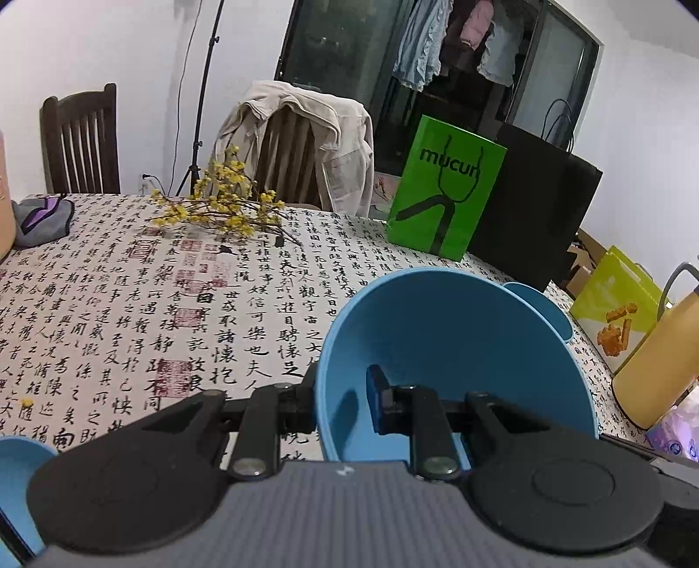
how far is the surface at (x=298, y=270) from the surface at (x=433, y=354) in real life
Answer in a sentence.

That's roughly 359 mm.

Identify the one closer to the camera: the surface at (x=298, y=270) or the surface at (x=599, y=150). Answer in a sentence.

The surface at (x=298, y=270) is the nearer one.

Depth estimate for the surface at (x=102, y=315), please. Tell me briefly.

Approximately 330 mm.

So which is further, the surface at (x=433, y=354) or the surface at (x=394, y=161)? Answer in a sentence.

It's the surface at (x=394, y=161).

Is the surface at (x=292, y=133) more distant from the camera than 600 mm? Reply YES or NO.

YES

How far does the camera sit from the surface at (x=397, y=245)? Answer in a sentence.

I'd estimate 691 mm.

